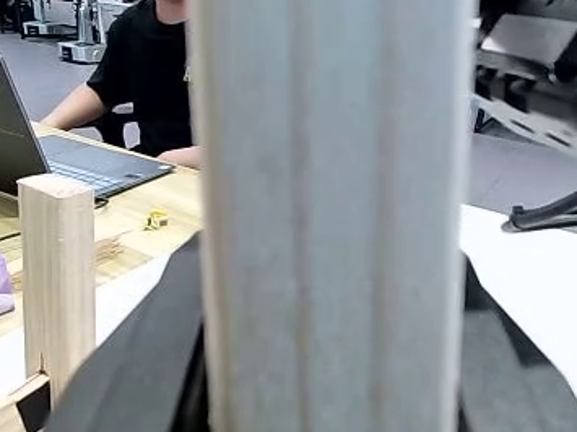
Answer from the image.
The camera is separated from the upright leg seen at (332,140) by 1.9 in.
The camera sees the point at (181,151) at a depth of 44.1 in.
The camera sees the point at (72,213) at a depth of 9.3 in.
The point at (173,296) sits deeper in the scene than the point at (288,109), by 1.0 in.
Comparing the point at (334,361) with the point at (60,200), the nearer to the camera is the point at (334,361).
